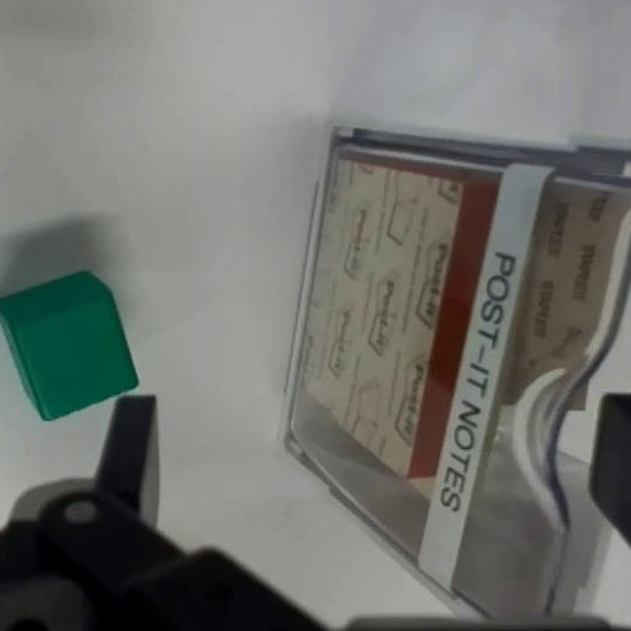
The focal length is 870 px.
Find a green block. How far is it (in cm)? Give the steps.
Pixel: (64, 332)
Edges: (47, 282), (90, 405)
Apparent span = √((90 - 47)² + (405 - 282)²) = 130 px
Actual span ≈ 3.9 cm
Depth = focal length · actual span / apparent span = 870 · 3.9 / 130 = 26.1 cm
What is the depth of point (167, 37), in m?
0.25
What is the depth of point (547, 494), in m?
0.18
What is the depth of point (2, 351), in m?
0.26
